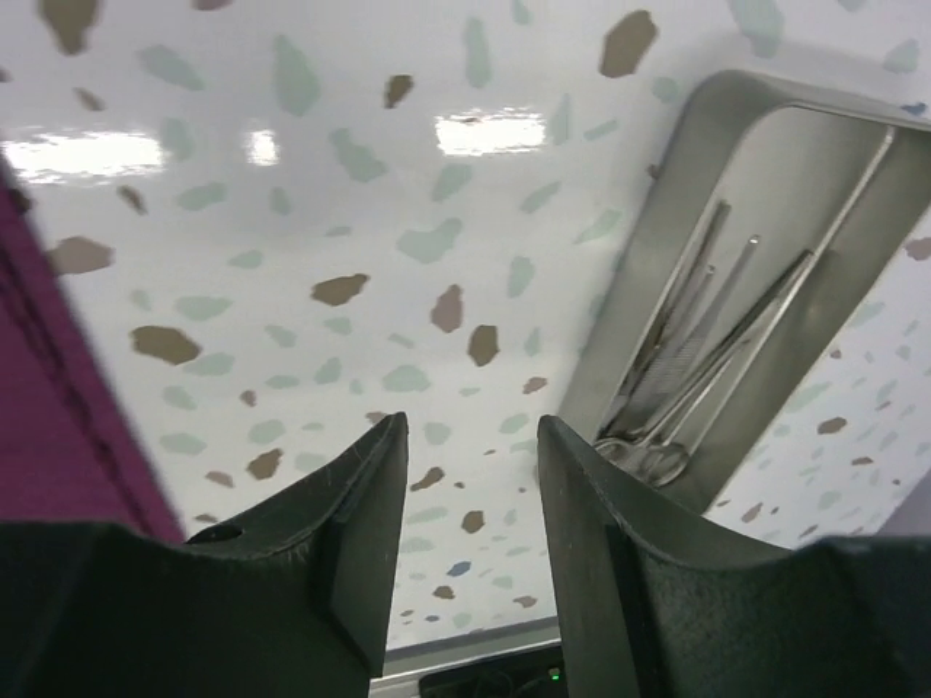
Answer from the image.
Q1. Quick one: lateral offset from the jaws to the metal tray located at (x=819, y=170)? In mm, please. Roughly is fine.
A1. Right by 124mm

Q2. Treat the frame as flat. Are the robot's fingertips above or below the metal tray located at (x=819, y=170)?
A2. Below

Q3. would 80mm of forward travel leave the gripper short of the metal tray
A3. Yes

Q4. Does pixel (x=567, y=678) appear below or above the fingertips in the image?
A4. Below

